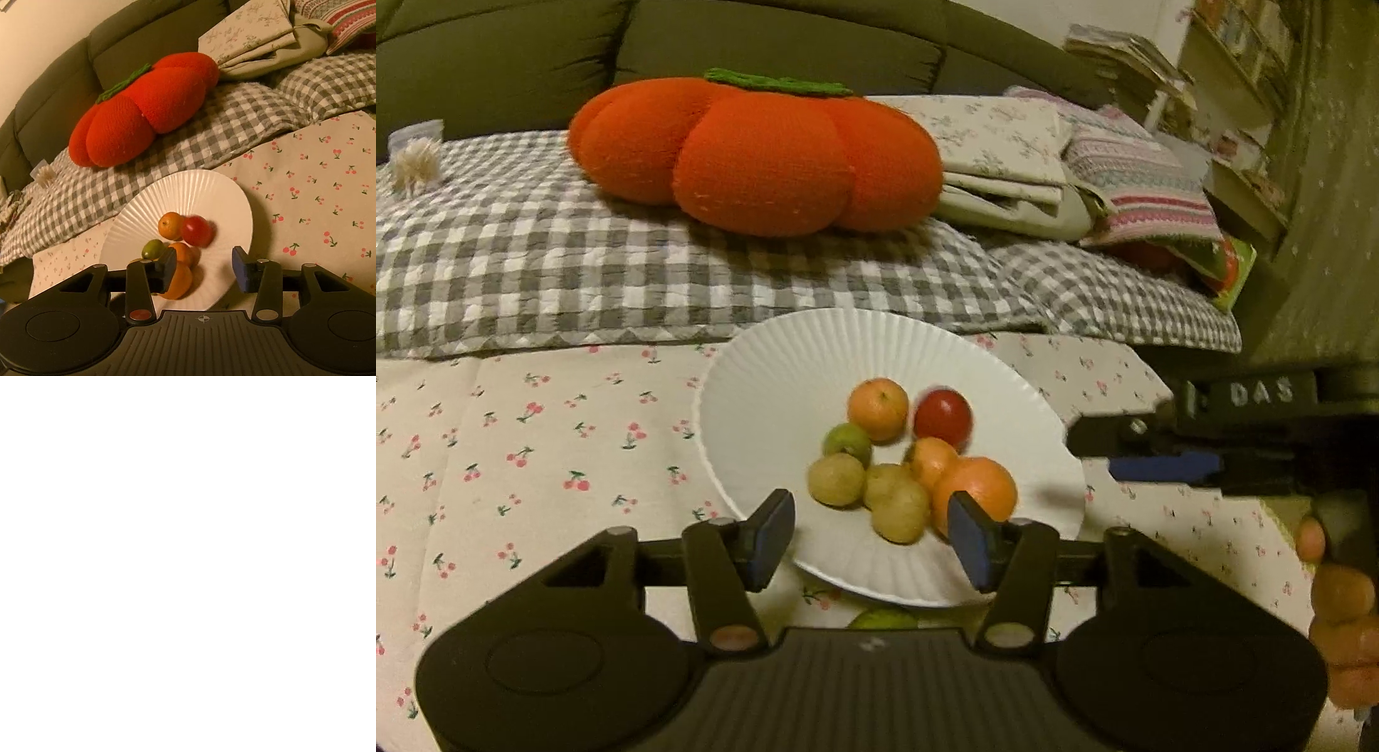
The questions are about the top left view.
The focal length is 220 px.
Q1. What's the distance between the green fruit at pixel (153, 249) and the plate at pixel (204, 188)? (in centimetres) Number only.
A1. 10.1

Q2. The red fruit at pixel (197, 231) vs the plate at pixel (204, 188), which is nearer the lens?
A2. red fruit

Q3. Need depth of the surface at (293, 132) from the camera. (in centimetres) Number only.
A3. 27.7

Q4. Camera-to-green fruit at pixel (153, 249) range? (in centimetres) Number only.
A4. 25.4

